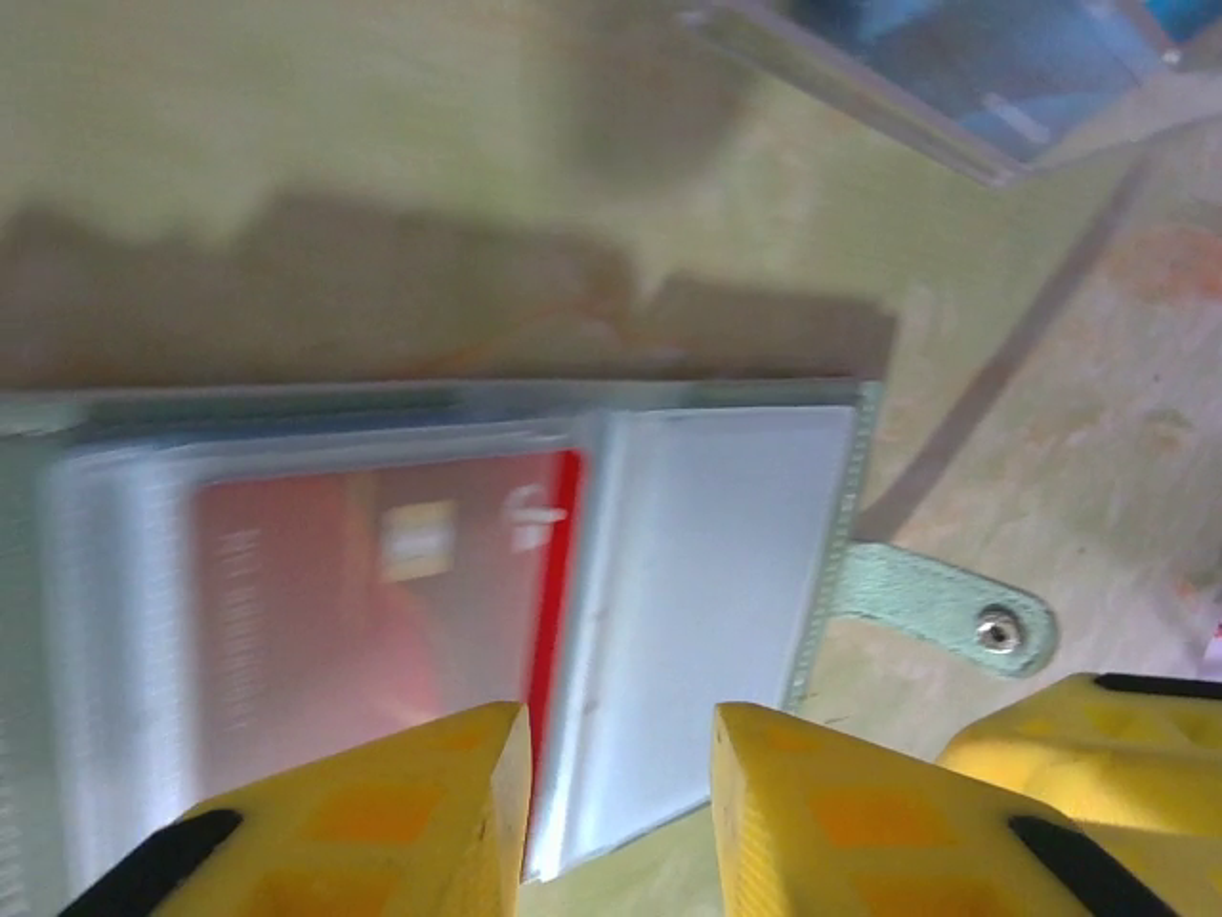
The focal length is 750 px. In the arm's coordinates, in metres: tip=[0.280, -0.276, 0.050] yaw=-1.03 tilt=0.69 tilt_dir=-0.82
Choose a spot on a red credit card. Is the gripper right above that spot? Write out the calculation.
Red credit card: pixel (363, 574)
Going straight down, the gripper lands at: (514, 604)
Offset right in the image ≈ -0.022 m
Offset up in the image ≈ 0.013 m
Image right, in the arm's axes = (cos(yaw), sin(yaw)) = (cos(-1.03), sin(-1.03)) = (0.515, -0.857)
Image up, in the arm's axes = (-sin(yaw), cos(yaw)) = (0.857, 0.515)
Move = offset right · image right + offset up · image up = -0.022 · (0.515, -0.857) + 0.013 · (0.857, 0.515) = (0.000, 0.026) m
Target = tip + move = (0.280, -0.276) + (0.000, 0.026) = (0.280, -0.250) m
Length of the move = √(0.000² + 0.026²) = 0.026 m
Lined up (within 0.02 m)? 0.026 ≥ 0.02, so no
